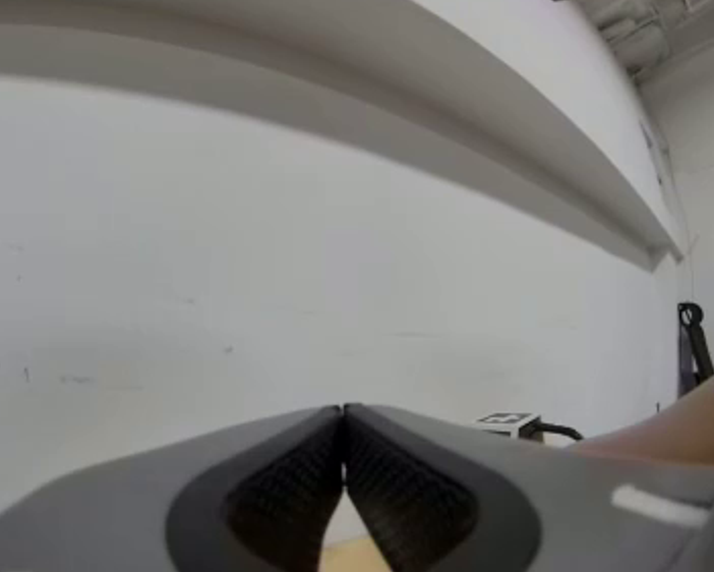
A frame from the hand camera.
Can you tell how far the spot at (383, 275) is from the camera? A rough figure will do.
Around 44 cm

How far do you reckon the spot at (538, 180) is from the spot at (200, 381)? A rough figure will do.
Around 90 cm

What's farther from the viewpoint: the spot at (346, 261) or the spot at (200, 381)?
The spot at (346, 261)

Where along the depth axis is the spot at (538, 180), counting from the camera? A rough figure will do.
Around 75 cm

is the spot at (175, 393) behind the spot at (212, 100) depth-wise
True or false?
False

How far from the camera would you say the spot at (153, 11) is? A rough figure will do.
Around 29 cm

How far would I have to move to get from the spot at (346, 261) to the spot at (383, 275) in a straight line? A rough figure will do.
Around 6 cm

